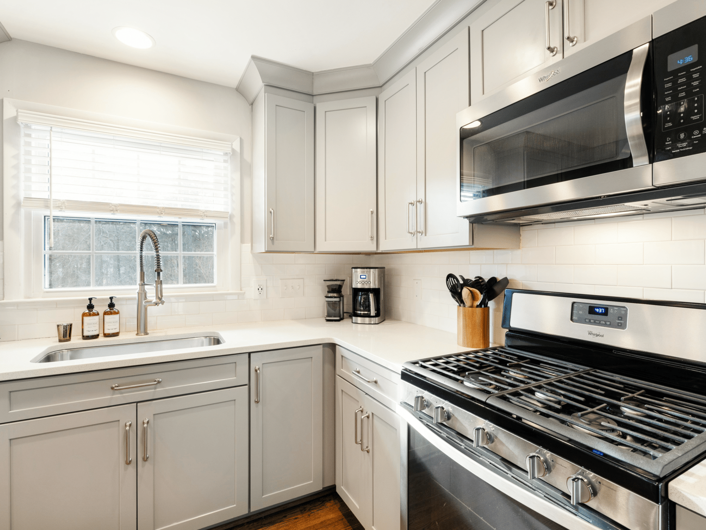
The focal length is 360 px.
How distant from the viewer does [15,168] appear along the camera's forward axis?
1876 mm

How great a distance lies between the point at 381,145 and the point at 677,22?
4.78ft

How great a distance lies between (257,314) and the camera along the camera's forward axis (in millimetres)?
2449

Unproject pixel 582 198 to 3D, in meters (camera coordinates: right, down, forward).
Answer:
(0.64, -0.19, 1.01)

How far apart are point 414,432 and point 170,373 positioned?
1095mm

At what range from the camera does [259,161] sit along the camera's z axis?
2277 mm

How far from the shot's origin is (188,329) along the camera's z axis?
2.18 meters

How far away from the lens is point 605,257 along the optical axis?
1.32 meters

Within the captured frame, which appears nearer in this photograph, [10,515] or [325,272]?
[10,515]

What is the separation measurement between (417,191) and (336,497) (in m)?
1.74

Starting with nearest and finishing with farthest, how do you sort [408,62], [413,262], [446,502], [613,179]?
[613,179]
[446,502]
[408,62]
[413,262]

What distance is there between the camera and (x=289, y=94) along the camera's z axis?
2.23 metres

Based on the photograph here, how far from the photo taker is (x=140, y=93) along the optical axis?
2150mm

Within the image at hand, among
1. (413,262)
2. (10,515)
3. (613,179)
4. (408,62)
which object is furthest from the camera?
(413,262)

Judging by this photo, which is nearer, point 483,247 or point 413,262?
point 483,247

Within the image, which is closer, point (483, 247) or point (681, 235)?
point (681, 235)

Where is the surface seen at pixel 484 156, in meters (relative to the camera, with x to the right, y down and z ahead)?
(0.49, -0.40, 1.35)

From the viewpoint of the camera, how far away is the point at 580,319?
1318 millimetres

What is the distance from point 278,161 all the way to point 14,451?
1.78 metres

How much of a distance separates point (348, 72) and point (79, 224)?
1.78 meters

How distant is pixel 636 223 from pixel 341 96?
5.65ft

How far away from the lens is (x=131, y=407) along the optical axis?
1.56 m

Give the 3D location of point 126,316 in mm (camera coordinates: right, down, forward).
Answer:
(-1294, 292, 2074)
